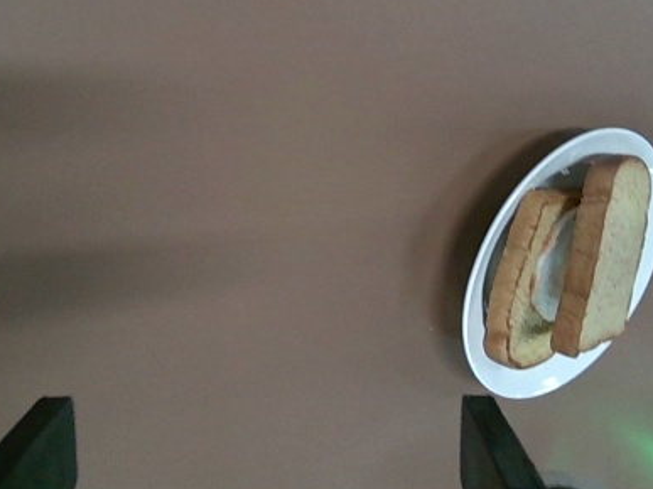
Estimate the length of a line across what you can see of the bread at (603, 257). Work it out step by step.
Actual span ~ 13.6 cm
Edge pixels: (584, 352), (624, 157)
Span in pixels = sqrt((624 - 584)**2 + (352 - 157)**2) = 199 px
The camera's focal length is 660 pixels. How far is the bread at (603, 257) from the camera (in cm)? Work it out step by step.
Distance = focal length * actual span / span in pixels = 660 * 13.6 / 199 = 45.1 cm
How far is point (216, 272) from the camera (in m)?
0.365
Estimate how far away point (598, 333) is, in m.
0.461
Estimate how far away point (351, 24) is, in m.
0.362
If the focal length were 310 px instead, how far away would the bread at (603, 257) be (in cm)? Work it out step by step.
Distance = focal length * actual span / span in pixels = 310 * 13.6 / 199 = 21.2 cm
